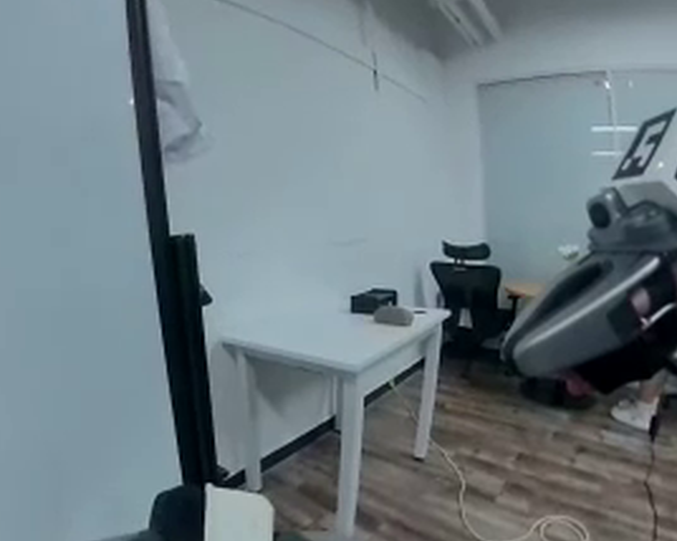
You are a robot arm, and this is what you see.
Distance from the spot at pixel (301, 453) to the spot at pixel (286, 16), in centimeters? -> 226.6 cm
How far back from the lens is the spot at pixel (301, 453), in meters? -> 1.907 m
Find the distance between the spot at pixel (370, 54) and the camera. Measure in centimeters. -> 249.5 cm
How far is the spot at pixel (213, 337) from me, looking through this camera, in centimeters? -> 144.1 cm
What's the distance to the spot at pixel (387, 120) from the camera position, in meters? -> 2.636 m
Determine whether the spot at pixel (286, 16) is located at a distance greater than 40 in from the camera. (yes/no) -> yes
